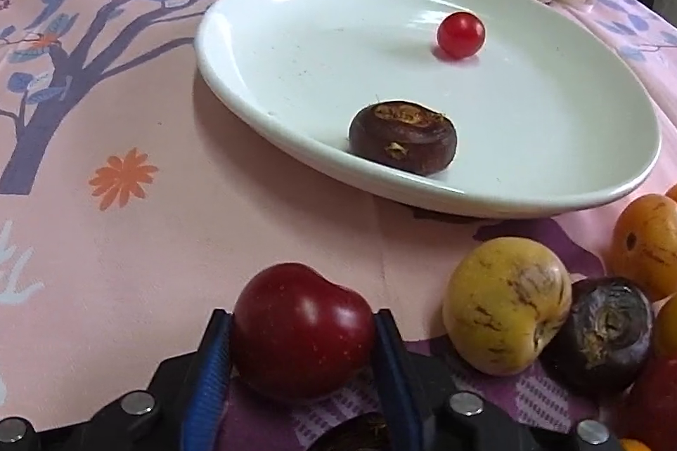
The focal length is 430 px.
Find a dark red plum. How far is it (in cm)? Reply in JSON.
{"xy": [304, 341], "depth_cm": 10.1}
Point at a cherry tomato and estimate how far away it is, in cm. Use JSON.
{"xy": [460, 34], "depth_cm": 22.6}
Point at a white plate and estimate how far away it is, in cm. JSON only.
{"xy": [279, 34], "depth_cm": 24.5}
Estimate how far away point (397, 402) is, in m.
0.085
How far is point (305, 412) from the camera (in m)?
0.119
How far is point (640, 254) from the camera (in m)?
0.125
